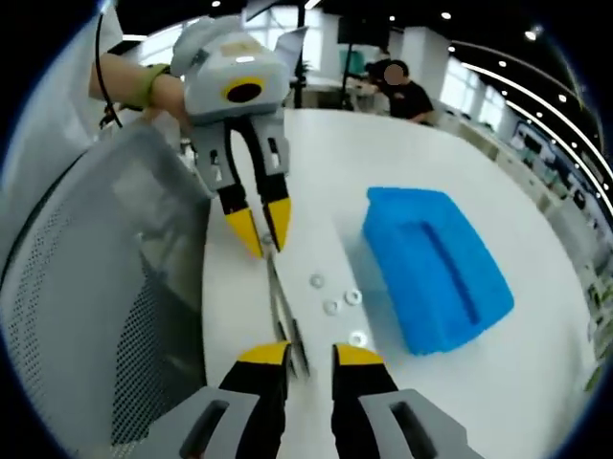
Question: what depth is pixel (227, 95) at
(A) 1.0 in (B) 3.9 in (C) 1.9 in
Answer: B

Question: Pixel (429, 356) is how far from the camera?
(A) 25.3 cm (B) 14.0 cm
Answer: B

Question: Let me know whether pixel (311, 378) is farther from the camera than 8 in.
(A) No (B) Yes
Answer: A

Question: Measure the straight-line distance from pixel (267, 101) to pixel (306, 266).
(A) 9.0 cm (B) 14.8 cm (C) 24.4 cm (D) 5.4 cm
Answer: B

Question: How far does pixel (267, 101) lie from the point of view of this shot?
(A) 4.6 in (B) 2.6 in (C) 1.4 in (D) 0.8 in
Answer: A

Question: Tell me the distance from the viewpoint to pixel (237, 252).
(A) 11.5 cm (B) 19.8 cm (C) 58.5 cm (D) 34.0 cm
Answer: B

